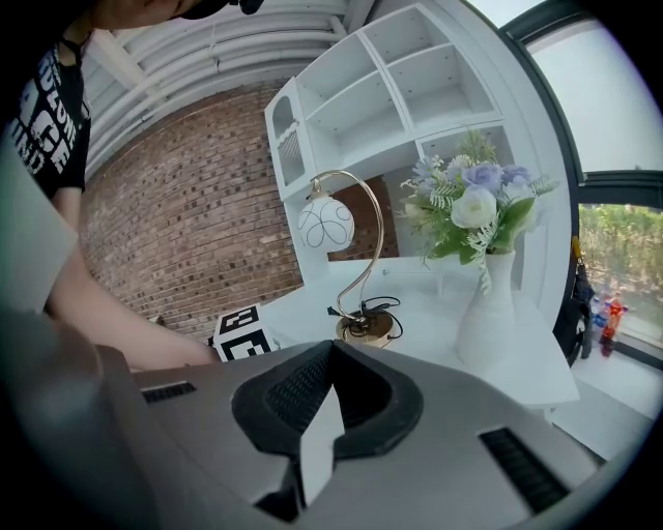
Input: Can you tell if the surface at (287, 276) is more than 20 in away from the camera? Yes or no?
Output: Yes
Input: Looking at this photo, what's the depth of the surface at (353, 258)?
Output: ~1242 mm
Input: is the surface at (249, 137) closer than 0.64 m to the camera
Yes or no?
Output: No
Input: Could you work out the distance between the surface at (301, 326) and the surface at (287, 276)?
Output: ~725 mm
